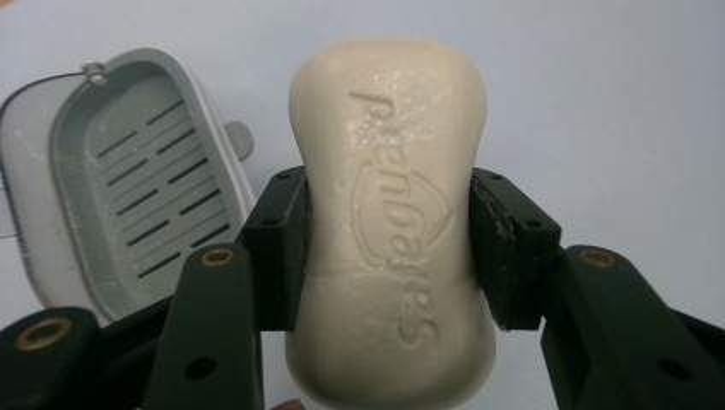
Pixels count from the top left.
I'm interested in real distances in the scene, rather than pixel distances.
Compute the norm of the vector from pixel (x=561, y=60) to pixel (x=513, y=43).
Answer:
Around 3.0 centimetres.
Pixel (x=513, y=43) — depth?
Answer:
Around 22.5 centimetres.
what's the real distance pixel (x=684, y=241) to pixel (x=84, y=291)
Answer:
Around 29.7 centimetres.
i need the depth for pixel (x=684, y=241)
Answer:
Around 20.0 centimetres.
Tell me how far into the scene pixel (x=561, y=60) sits, measured from the camera.
Answer:
Around 22.3 centimetres.
Estimate how far from the lens pixel (x=178, y=82) is.
Answer:
Around 16.1 centimetres.
